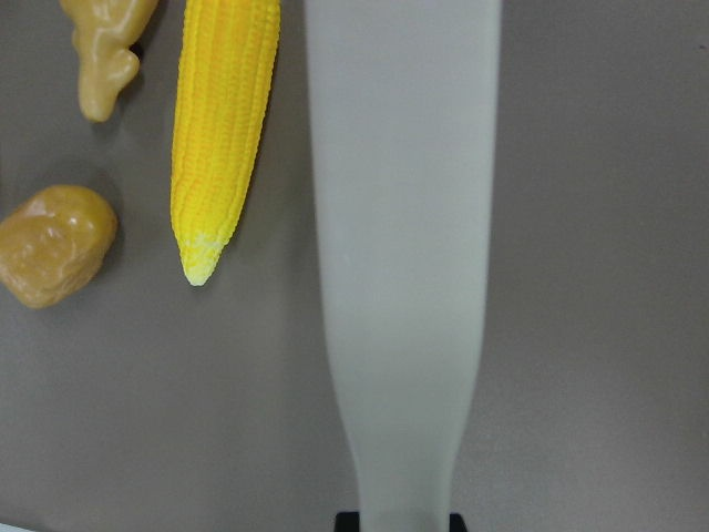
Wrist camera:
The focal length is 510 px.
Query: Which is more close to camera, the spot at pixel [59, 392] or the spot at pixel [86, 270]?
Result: The spot at pixel [86, 270].
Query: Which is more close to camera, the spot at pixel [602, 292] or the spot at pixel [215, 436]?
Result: The spot at pixel [602, 292].
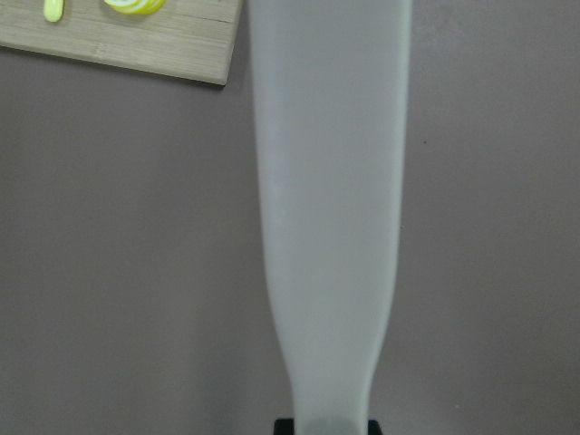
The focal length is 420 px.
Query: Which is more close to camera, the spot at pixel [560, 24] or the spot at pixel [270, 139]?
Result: The spot at pixel [270, 139].
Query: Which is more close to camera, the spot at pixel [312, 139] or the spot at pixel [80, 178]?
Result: The spot at pixel [312, 139].
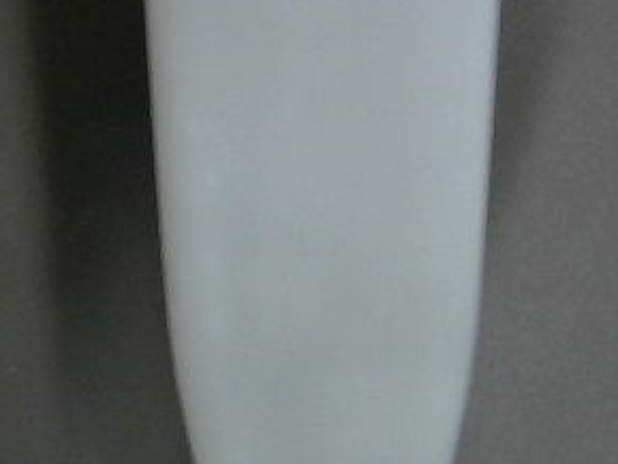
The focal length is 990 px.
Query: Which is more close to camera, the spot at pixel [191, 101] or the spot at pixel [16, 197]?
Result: The spot at pixel [191, 101].
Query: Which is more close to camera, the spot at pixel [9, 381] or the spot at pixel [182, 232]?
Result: The spot at pixel [182, 232].
